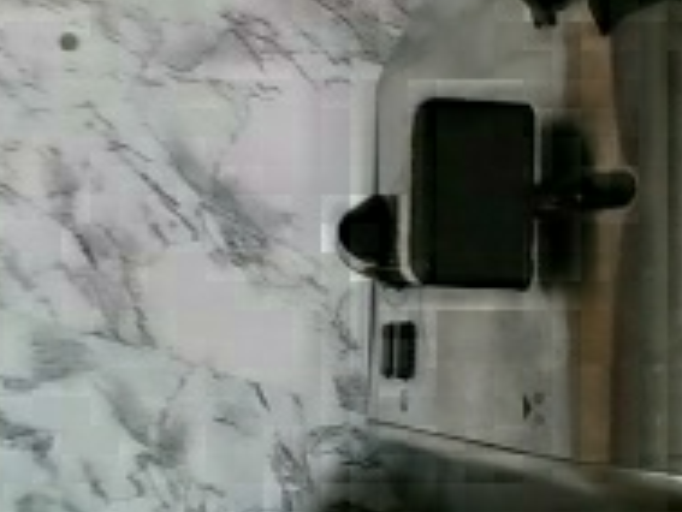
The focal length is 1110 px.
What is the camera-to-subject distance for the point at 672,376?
21.1 cm

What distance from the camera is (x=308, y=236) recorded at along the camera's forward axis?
14.60 inches

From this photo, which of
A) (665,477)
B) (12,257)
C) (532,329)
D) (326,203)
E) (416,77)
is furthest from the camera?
(326,203)

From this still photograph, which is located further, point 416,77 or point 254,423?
point 254,423

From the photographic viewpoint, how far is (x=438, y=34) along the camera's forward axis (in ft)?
0.99

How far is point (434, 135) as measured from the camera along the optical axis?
22.2cm

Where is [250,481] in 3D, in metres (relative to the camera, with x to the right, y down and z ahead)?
(-0.029, 0.072, 0.360)

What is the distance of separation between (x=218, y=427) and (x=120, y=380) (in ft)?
0.11

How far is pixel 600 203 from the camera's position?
0.22 metres

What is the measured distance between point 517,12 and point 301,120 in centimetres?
13.2

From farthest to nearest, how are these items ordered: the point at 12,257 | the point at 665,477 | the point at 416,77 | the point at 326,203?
the point at 326,203, the point at 12,257, the point at 416,77, the point at 665,477

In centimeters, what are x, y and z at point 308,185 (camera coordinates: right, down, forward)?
(-1.1, -2.4, 37.2)

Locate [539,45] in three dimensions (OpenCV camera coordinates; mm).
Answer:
(44, -47, 244)

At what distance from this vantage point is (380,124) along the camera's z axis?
1.149 feet

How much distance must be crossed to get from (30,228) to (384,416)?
125 millimetres

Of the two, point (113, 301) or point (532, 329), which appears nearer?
point (532, 329)

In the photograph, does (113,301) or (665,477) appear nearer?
(665,477)

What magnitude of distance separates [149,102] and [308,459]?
0.13m

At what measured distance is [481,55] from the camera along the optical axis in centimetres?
27.0

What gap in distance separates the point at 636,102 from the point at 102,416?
0.20 m

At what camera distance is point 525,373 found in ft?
0.78

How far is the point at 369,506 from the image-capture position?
0.37 meters

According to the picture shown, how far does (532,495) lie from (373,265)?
9.0cm
